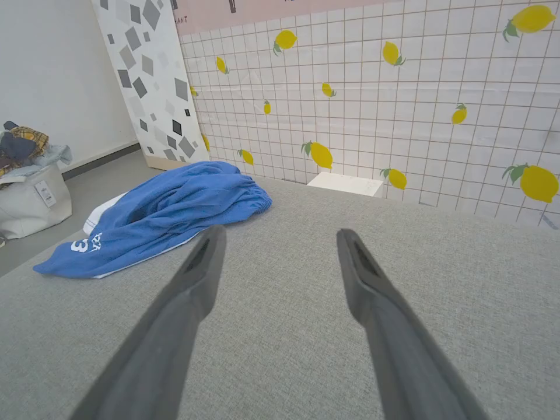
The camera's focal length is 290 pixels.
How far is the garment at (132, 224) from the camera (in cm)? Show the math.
Actual size ≈ 27.7 cm
Endpoints: (49, 258), (250, 177)
Size in pixels = √((250 - 49)² + (258 - 177)²) = 217 px
Depth = focal length × actual size / size in pixels = 290 × 27.7 / 217 = 37.0 cm
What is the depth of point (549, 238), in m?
0.30
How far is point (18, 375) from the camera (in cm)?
24.6
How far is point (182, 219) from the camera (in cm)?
34.6
